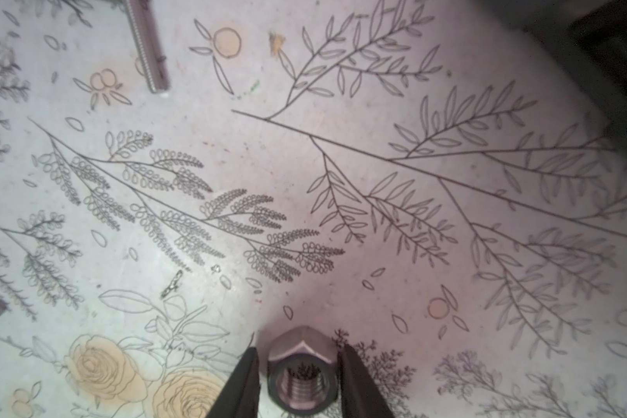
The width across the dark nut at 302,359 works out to 2.4 centimetres.
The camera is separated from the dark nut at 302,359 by 8.9 centimetres.
